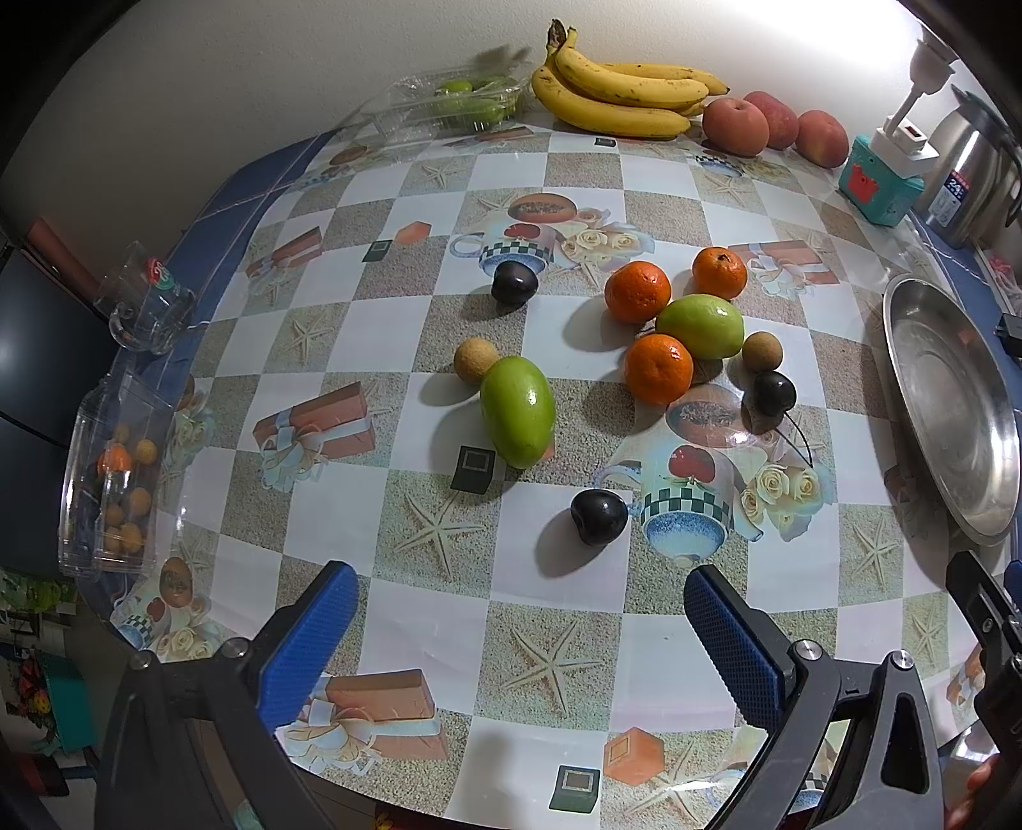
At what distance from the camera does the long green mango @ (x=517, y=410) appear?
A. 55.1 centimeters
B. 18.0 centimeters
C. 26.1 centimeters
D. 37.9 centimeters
B.
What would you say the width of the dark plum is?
2.5 centimeters.
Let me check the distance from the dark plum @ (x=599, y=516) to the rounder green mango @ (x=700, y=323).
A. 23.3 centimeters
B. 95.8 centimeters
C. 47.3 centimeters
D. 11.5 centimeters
D.
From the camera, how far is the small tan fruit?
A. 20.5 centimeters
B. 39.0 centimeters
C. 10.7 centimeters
A.
